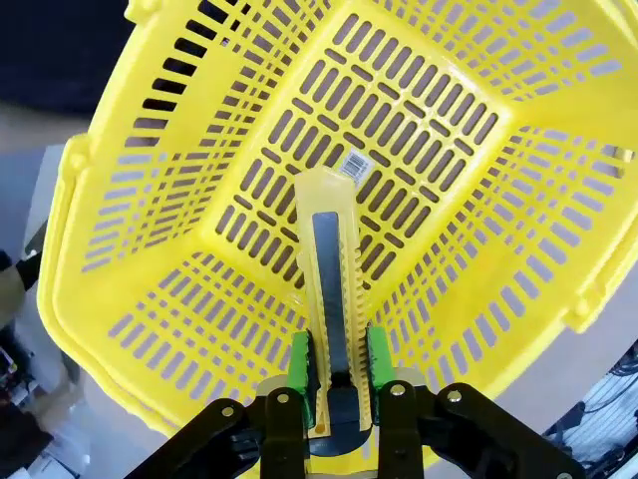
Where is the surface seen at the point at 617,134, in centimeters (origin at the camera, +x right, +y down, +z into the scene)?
(17.2, -6.2, 15.0)

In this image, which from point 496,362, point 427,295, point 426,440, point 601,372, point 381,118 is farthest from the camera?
point 601,372

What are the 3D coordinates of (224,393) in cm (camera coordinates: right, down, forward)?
(-6.8, 10.9, 24.0)

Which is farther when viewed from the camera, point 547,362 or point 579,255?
point 547,362

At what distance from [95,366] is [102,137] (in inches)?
5.82

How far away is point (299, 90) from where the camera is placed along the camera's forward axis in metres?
0.301

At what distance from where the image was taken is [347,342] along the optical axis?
136 millimetres

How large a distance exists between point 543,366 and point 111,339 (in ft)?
1.467

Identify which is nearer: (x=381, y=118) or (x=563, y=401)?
(x=381, y=118)

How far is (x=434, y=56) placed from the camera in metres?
0.273

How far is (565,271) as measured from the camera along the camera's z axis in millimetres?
155

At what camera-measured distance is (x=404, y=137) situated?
0.304 m

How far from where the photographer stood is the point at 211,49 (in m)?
0.183

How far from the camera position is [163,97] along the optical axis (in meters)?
0.178

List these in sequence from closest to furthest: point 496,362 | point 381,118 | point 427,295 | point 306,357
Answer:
point 306,357 → point 496,362 → point 427,295 → point 381,118

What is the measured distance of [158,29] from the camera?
0.137 m

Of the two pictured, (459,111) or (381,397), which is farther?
(459,111)

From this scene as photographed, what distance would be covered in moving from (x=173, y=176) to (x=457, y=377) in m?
0.230

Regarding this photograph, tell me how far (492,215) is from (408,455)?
215 millimetres

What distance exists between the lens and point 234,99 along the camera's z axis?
0.832ft

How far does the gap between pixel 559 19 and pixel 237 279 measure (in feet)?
1.087

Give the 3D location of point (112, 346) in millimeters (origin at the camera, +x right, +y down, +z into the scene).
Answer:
(-142, 72, 214)

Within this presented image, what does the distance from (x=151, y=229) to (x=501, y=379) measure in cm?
26.1
